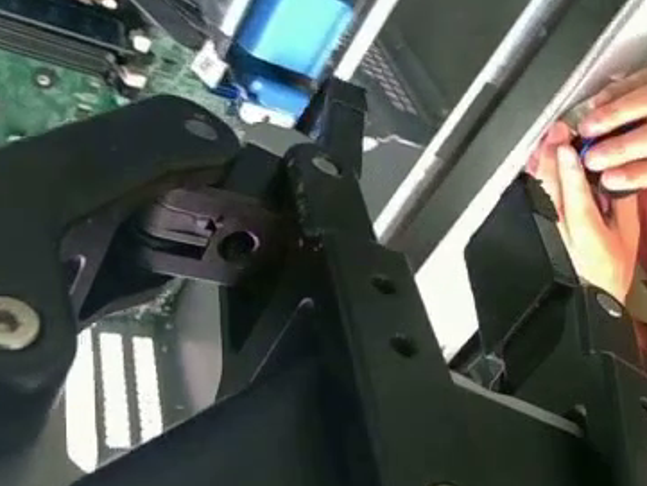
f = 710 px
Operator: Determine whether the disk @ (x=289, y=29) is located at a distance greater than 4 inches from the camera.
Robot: yes
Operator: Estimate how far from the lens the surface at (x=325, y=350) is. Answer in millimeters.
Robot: From where the picture was taken, the surface at (x=325, y=350) is about 85 millimeters away.
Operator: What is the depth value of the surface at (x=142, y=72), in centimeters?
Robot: The camera sees the surface at (x=142, y=72) at a depth of 34.8 centimeters.
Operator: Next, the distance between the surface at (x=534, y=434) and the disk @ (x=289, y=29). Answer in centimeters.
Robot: The segment joining the surface at (x=534, y=434) and the disk @ (x=289, y=29) has a length of 15.4 centimeters.
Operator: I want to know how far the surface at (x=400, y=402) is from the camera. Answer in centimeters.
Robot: The surface at (x=400, y=402) is at a depth of 7.5 centimeters.
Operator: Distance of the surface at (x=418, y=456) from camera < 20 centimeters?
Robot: yes
